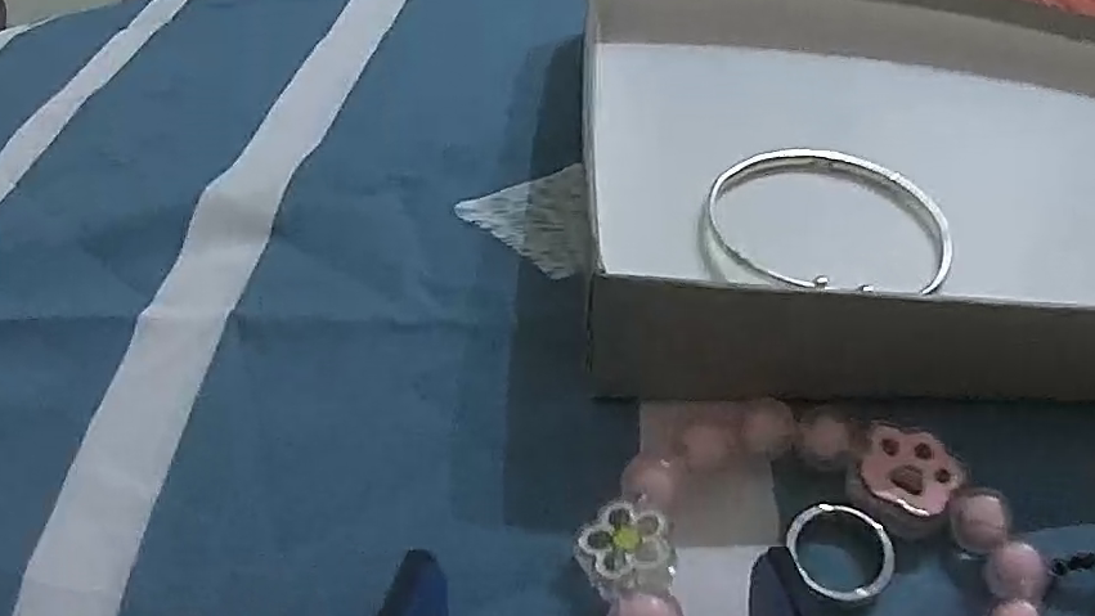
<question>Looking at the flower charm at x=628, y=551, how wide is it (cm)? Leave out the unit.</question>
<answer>1.7</answer>
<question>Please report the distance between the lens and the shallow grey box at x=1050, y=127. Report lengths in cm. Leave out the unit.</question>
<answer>26.7</answer>
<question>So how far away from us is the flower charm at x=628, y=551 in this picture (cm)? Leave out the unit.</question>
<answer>13.8</answer>
